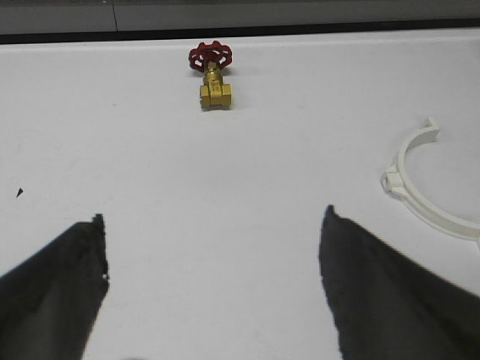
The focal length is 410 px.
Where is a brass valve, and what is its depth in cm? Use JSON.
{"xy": [207, 59], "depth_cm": 48.1}
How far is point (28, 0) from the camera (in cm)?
49.7
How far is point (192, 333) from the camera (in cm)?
31.7
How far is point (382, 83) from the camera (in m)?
0.502
